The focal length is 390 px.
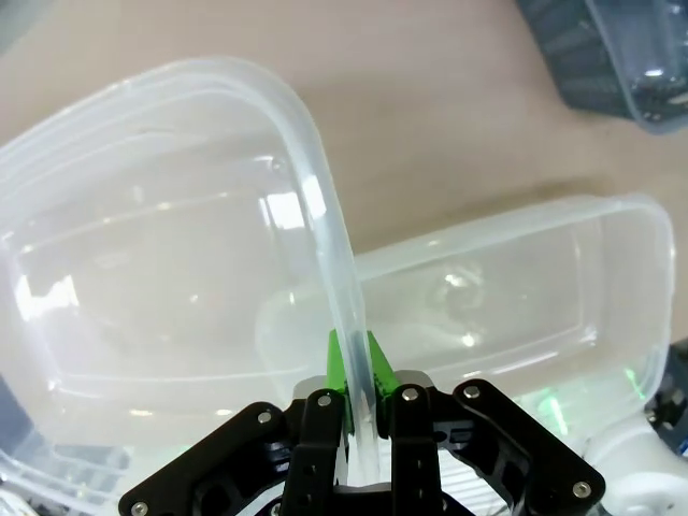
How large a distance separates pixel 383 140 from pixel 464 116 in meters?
0.071

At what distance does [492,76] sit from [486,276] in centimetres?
17.8

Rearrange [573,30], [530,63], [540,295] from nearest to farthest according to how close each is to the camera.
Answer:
[573,30] → [530,63] → [540,295]

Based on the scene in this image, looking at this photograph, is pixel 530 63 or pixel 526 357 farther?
pixel 526 357

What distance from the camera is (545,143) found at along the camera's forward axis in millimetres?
294

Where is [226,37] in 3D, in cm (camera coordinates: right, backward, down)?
(-10.2, -28.7, -19.8)

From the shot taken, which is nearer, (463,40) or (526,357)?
(463,40)

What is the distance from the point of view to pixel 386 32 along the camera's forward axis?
276 mm

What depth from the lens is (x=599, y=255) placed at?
0.323 metres

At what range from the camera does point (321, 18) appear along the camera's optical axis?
0.905ft

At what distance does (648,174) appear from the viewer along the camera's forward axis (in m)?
0.288

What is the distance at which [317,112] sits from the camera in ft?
1.006

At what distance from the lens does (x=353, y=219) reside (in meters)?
0.337

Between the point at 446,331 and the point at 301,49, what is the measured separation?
11.37 inches

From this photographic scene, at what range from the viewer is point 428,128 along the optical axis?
30.3 centimetres

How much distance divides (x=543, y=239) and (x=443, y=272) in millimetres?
99

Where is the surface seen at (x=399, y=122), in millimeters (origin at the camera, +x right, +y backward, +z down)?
(45, -303, -118)

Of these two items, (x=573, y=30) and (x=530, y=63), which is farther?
(x=530, y=63)

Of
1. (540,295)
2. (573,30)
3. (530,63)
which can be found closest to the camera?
(573,30)

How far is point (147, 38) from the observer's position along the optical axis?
291 millimetres

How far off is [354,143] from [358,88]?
46mm

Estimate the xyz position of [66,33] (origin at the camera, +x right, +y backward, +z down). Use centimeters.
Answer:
(-30.3, -29.0, -25.3)

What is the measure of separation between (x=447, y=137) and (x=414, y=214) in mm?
72
